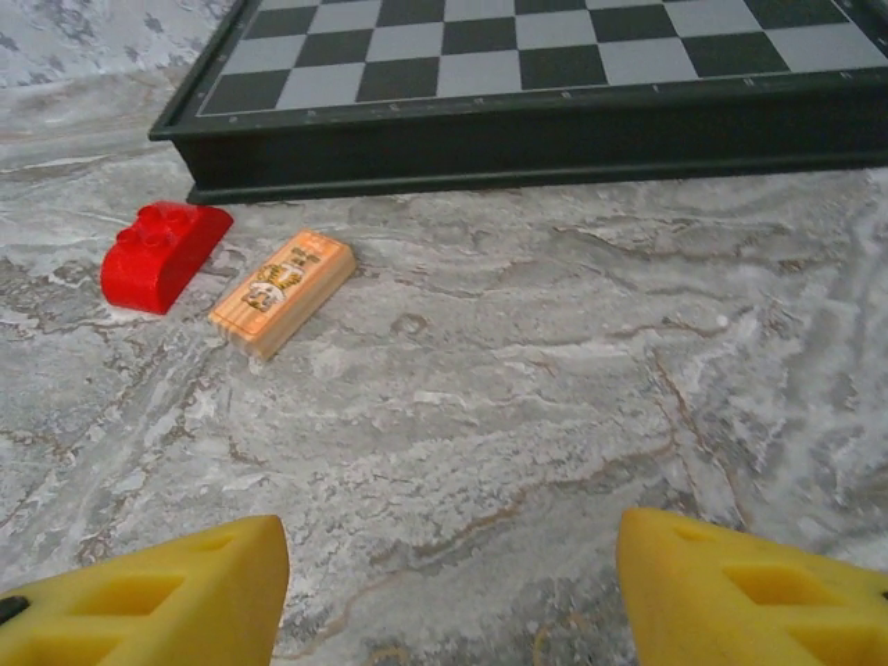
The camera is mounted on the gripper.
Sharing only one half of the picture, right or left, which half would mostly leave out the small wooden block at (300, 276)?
right
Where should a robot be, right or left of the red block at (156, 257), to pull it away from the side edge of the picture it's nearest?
right
